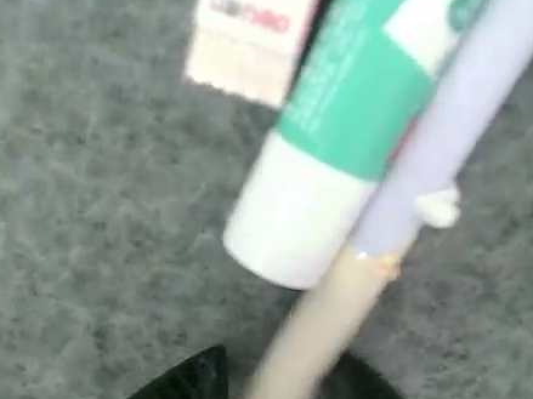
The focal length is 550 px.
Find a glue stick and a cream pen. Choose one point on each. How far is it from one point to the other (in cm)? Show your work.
Glue stick: pixel (385, 43), depth ≈ 8.2 cm
Cream pen: pixel (417, 197), depth ≈ 9.8 cm
Gap in the image plane ≈ 2.3 cm
Depth gap = 9.8 − 8.2 = 1.6 cm
Distance = √(gap in the image plane² + depth gap²) = √(2.3² + 1.6²) = 2.8 cm
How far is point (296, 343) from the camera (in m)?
0.11
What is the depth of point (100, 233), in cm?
11.4
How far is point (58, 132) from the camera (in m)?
0.10
